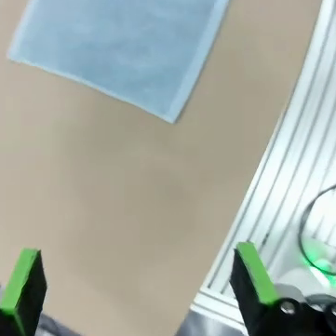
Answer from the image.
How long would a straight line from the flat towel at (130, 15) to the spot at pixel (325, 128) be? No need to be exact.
0.41 m
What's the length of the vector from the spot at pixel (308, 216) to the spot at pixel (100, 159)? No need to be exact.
0.40 m
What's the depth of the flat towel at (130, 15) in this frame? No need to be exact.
0.52 m
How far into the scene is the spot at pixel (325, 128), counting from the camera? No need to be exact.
0.61 m
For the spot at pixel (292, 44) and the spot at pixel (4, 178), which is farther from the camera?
the spot at pixel (4, 178)
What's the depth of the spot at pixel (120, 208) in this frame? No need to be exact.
0.54 m
